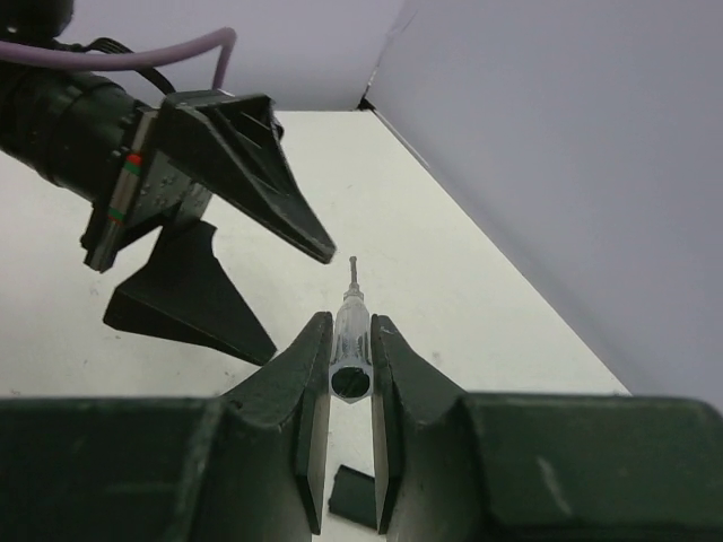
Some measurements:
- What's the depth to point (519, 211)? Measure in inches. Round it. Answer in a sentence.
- The depth is 28 inches.
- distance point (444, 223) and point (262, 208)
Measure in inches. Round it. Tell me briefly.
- roughly 22 inches
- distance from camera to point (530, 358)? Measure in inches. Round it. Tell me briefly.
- Close to 23 inches.
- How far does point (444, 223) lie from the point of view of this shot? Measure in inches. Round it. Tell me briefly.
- 28 inches.
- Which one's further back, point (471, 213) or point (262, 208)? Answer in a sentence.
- The farther one is point (471, 213).
